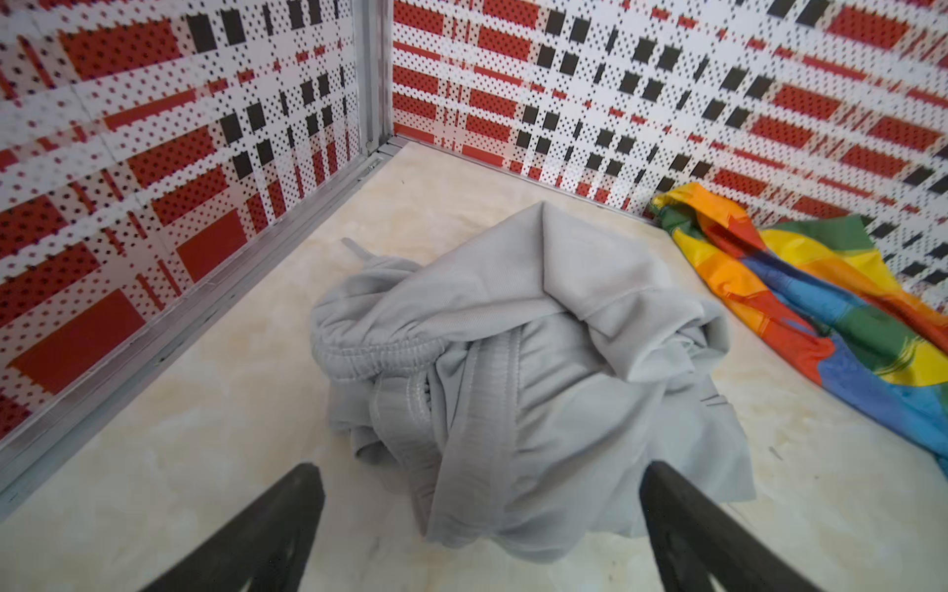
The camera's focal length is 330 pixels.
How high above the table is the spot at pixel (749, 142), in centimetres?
11.1 centimeters
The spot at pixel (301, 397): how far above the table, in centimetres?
0.0 centimeters
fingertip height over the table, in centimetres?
13.0 centimeters
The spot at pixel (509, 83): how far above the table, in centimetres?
9.3 centimeters
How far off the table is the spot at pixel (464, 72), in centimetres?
9.0 centimeters
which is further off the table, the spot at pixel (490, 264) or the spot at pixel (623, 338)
the spot at pixel (623, 338)
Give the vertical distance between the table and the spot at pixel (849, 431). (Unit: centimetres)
0.0 centimeters
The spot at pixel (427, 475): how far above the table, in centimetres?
2.0 centimeters
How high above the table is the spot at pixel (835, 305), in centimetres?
3.6 centimeters
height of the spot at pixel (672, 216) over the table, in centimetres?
1.7 centimeters
